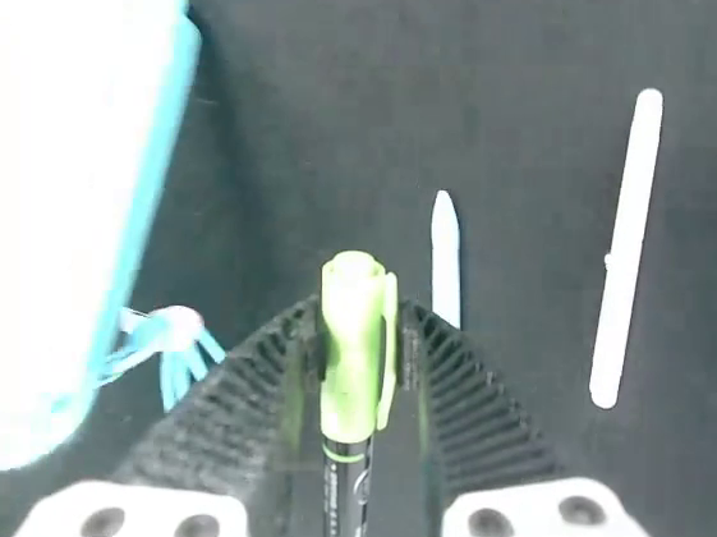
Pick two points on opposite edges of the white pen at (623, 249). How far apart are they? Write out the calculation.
Actual size ≈ 15.4 cm
Edges: (599, 406), (649, 89)
Size in pixels = √((649 − 599)² + (406 − 89)²) = 321 px
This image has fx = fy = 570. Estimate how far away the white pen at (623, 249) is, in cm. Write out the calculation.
Depth = focal length × actual size ÷ size in pixels = 570 × 15.4 ÷ 321 = 27.3 cm
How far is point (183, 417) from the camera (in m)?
0.092
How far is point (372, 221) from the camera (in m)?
0.280
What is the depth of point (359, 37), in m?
0.279
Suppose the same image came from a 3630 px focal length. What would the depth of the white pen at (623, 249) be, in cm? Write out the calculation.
Depth = focal length × actual size ÷ size in pixels = 3630 × 15.4 ÷ 321 = 174.1 cm
